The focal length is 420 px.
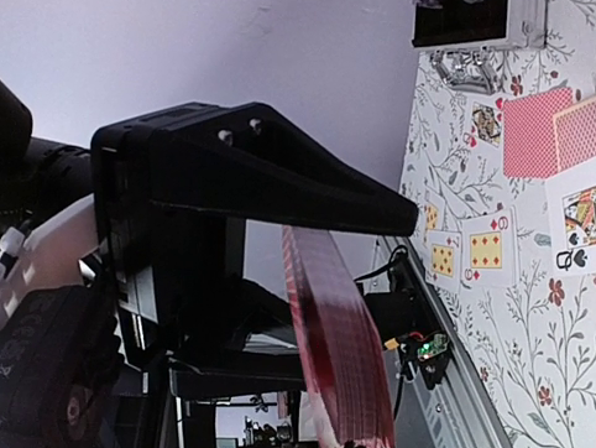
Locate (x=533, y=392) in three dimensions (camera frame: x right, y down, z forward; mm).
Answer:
(175, 125, 263)

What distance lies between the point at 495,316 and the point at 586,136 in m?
0.187

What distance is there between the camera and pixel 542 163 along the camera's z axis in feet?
0.873

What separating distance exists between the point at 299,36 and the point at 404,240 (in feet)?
1.043

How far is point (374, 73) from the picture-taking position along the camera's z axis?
0.578 meters

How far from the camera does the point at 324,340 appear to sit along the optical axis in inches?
3.97

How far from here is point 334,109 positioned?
0.601m

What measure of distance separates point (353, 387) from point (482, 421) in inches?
12.52

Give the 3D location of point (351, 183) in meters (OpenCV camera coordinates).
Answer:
(0.018, -0.013, 0.139)

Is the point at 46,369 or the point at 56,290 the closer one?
the point at 46,369

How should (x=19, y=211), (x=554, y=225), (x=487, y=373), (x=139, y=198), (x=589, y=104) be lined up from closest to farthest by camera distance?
1. (x=139, y=198)
2. (x=19, y=211)
3. (x=589, y=104)
4. (x=554, y=225)
5. (x=487, y=373)

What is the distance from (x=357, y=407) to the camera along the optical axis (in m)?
0.096

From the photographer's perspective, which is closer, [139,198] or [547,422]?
[139,198]

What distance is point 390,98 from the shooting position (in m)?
0.599

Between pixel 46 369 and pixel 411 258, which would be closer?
pixel 46 369

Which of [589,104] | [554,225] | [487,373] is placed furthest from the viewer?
[487,373]

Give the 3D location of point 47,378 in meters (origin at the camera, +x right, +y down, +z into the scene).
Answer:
(-0.054, 0.032, 0.076)

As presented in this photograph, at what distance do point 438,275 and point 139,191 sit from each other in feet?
1.302

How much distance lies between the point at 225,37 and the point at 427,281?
1.354 ft

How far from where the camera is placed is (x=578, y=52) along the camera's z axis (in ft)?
0.707

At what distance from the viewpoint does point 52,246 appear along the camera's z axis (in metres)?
0.115

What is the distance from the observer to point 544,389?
0.251m

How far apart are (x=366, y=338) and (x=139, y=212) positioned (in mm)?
77
